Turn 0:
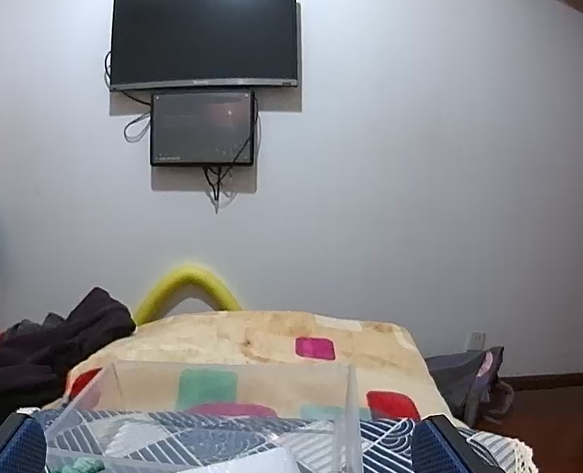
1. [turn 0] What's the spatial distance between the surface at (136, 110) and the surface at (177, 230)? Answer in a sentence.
The distance from the surface at (136, 110) to the surface at (177, 230) is 0.52 m.
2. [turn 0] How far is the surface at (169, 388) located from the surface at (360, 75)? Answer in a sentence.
From the surface at (169, 388) to the surface at (360, 75) it is 1.54 m.
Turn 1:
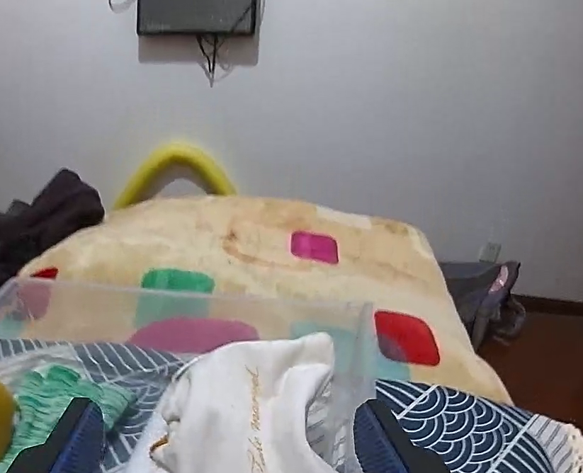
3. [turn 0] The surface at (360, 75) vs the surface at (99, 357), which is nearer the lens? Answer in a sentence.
Comparing the surface at (360, 75) with the surface at (99, 357), the nearer to the camera is the surface at (99, 357).
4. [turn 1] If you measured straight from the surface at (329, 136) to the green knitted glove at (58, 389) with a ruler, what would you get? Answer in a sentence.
The surface at (329, 136) and the green knitted glove at (58, 389) are 1.40 m apart.
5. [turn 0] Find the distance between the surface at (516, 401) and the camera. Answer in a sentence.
The surface at (516, 401) is at a depth of 1.81 m.
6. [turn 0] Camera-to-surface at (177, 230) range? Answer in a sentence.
The distance from the camera to the surface at (177, 230) is 1.70 m.
